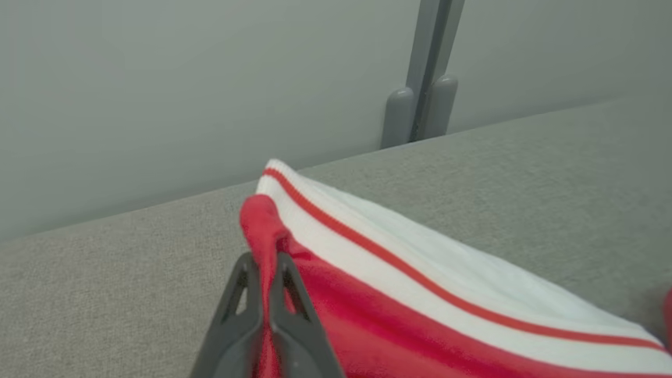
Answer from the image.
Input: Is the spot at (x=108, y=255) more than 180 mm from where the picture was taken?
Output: yes
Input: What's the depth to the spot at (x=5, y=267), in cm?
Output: That's 23.0 cm.
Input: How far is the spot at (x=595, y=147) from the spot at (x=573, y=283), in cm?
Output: roughly 12.9 cm
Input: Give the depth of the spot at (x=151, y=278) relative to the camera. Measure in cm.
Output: The spot at (x=151, y=278) sits about 21.9 cm away.
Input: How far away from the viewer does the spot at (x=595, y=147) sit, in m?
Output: Somewhere near 0.298 m.
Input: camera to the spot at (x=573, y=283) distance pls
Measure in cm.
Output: 21.3 cm, roughly.
